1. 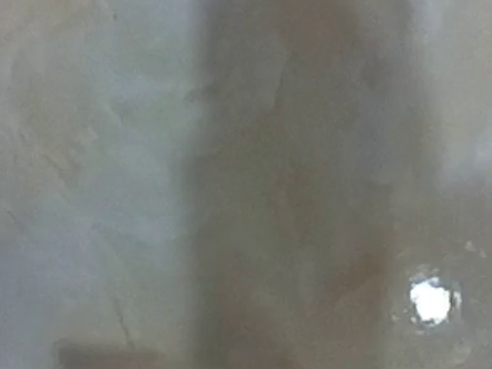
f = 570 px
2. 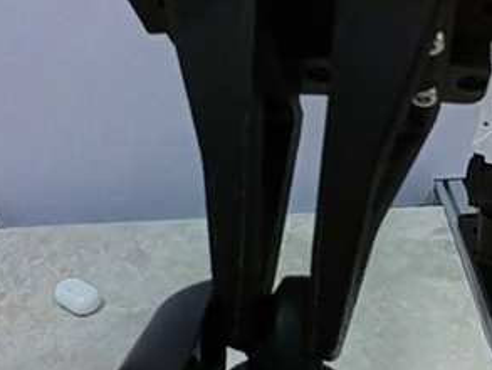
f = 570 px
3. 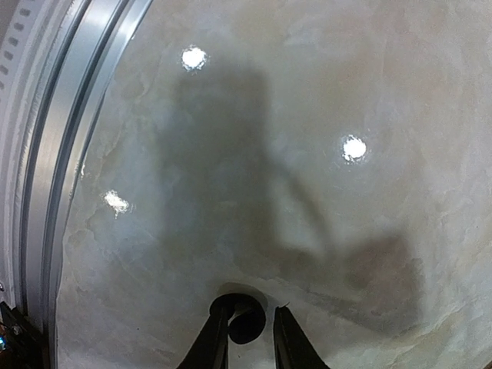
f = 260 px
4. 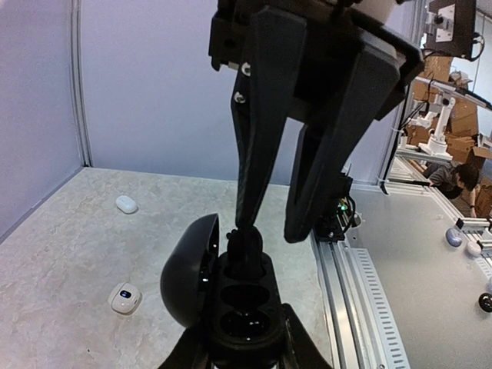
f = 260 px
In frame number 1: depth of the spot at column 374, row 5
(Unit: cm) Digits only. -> 9.1
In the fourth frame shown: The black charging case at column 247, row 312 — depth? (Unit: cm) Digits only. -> 7.6
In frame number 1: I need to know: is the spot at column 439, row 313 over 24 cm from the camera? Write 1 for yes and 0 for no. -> 0
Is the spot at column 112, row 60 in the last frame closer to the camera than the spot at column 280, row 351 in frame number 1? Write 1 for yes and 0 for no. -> 0
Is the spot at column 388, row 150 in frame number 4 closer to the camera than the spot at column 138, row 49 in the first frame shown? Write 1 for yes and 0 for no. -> 0
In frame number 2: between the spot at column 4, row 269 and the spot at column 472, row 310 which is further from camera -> spot at column 4, row 269
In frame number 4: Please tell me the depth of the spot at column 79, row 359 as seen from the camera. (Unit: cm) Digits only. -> 26.1
